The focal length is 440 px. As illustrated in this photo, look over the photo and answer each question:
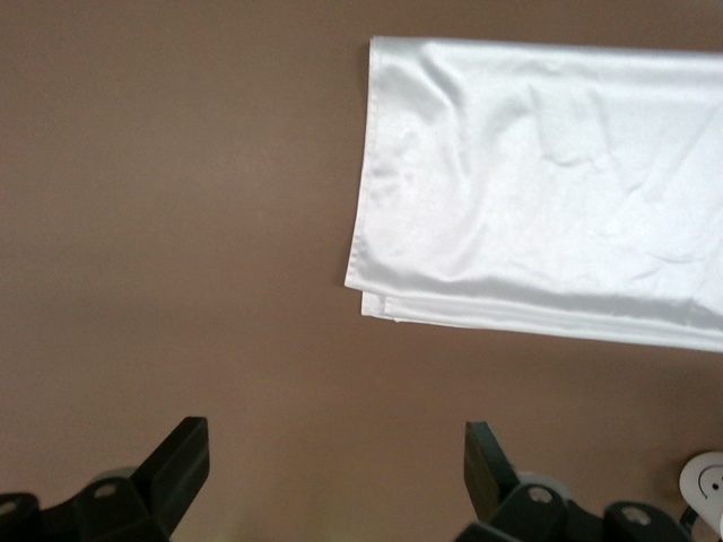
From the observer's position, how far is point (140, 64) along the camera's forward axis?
1.874 feet

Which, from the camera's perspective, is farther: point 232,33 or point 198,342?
point 198,342

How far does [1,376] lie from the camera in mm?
646

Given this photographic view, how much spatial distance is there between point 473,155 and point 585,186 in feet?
0.475

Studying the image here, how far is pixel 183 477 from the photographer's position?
0.130 metres

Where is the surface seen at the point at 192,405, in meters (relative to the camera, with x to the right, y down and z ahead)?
(-0.248, 0.187, 0.627)

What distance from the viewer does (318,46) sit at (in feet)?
1.804

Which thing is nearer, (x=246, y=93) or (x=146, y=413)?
(x=246, y=93)

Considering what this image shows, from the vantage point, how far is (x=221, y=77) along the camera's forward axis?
0.565 metres

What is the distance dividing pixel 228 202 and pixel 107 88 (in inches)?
8.71

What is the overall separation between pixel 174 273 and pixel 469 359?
0.420m

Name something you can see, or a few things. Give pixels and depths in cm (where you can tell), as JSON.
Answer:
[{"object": "mug", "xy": [708, 480]}, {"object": "white satin cloth", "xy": [542, 181], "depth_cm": 54.7}]

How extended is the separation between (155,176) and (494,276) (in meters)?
0.470

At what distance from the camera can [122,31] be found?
0.568 metres

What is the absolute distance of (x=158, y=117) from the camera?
0.578 m

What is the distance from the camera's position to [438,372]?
1.936 feet

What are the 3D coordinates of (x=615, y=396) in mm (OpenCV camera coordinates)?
(331, 160, 575)

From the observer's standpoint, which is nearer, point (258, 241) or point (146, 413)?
point (258, 241)
